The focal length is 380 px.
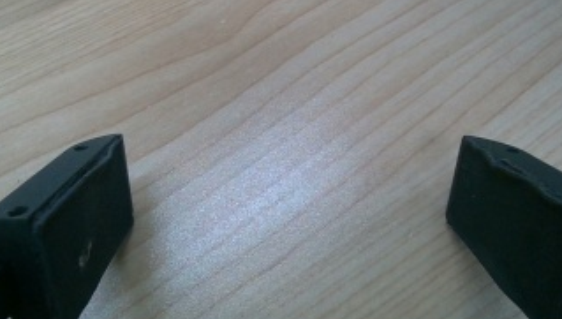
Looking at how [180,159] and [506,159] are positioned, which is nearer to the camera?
[506,159]

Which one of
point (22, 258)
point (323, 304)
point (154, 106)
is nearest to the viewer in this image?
point (22, 258)

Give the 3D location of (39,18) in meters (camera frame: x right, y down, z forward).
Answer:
(-0.082, -0.048, 0.127)

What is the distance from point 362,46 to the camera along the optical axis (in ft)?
0.420

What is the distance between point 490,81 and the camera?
0.408 feet

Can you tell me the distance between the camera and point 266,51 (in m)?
0.125

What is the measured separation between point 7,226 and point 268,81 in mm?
81

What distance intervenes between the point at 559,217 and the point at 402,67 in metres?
0.071

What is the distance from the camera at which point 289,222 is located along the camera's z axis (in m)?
0.102

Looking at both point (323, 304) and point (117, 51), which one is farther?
point (117, 51)

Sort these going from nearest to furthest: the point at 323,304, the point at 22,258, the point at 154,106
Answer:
the point at 22,258
the point at 323,304
the point at 154,106

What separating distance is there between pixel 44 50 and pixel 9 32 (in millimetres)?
15

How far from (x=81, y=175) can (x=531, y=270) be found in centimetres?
8.7

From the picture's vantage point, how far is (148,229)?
9.9 centimetres

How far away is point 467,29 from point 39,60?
0.143 metres

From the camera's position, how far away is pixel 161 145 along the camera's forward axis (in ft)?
0.359

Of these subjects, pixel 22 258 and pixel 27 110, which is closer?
pixel 22 258

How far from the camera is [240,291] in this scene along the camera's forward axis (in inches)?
3.69

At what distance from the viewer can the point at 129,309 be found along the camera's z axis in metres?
0.090

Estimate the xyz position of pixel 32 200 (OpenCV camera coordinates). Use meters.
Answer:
(-0.042, 0.007, 0.063)

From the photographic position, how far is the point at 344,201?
0.344 ft

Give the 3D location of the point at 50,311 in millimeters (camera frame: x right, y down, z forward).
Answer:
(-40, 26, 64)

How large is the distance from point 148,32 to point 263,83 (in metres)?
0.043
